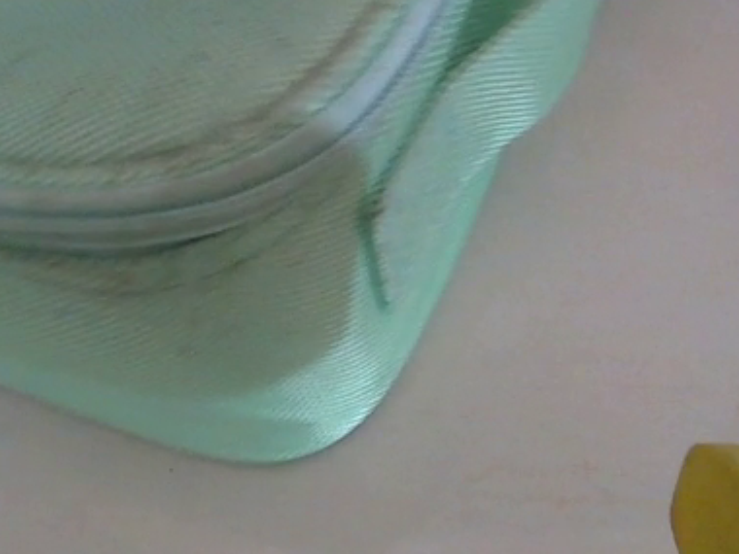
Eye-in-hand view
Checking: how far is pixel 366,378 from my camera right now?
Approx. 15.5 centimeters
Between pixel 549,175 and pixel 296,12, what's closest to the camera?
Pixel 296,12
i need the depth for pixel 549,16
Approx. 14.4 centimeters
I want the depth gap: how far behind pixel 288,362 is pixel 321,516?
Approx. 2.5 centimeters
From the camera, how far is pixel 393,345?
Approx. 15.7 centimeters
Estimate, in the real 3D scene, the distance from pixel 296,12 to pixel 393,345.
Approx. 7.4 centimeters
